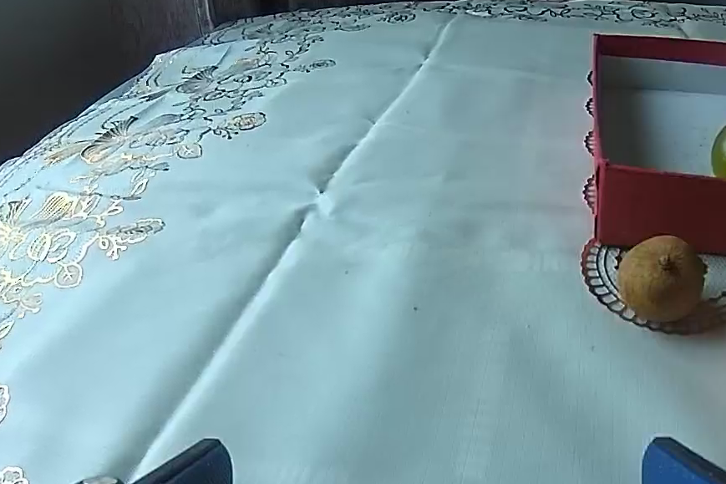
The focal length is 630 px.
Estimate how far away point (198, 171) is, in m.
0.32
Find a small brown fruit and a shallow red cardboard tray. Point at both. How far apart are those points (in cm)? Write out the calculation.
Small brown fruit: pixel (662, 274), depth ≈ 18.5 cm
Shallow red cardboard tray: pixel (638, 202), depth ≈ 21.7 cm
Offset across the image ≈ 2.7 cm
Depth offset = 21.7 - 18.5 = 3.2 cm
Distance = √(offset across the image² + depth offset²) = √(2.7² + 3.2²) = 4.2 cm
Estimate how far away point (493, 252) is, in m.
0.24
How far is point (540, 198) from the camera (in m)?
0.26
